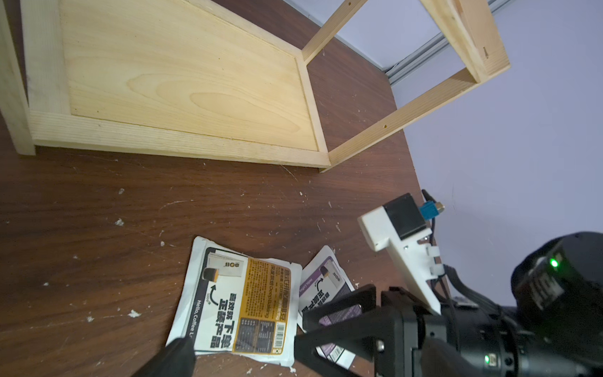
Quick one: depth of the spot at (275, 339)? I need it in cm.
about 22.5 centimetres
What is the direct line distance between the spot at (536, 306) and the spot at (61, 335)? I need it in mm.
about 300 millimetres
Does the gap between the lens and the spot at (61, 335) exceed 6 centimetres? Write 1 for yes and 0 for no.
1
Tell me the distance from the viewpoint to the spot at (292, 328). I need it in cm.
about 24.0 centimetres
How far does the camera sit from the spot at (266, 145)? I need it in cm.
about 27.7 centimetres
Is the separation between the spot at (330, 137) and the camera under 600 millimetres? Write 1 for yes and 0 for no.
1
